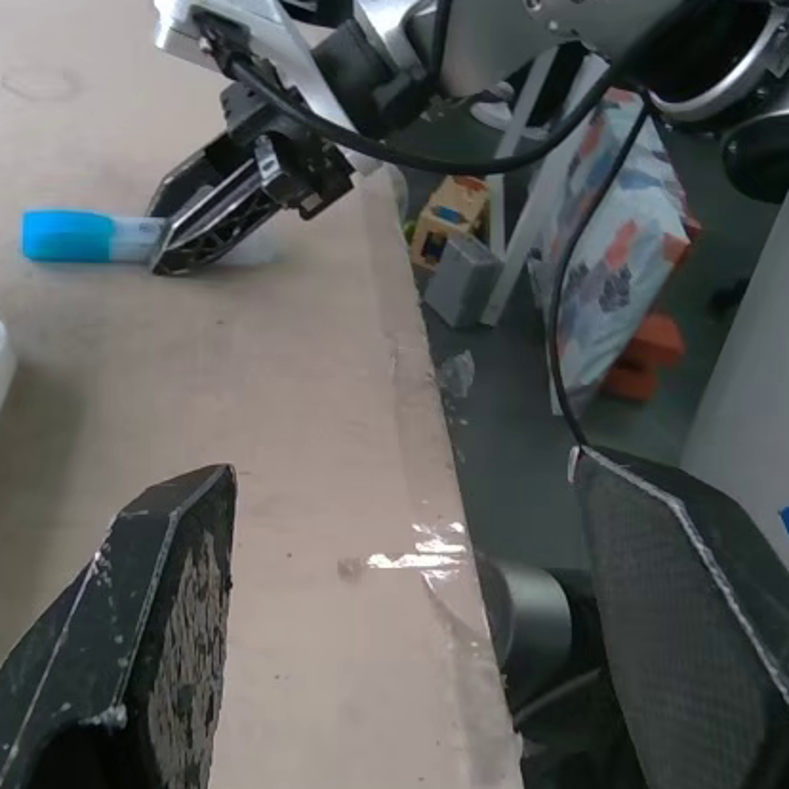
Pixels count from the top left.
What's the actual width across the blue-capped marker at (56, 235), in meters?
Approximately 0.022 m
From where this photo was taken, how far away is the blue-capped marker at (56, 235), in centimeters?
Approximately 32.2 cm
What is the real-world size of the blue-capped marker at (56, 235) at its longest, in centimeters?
Approximately 5.8 cm
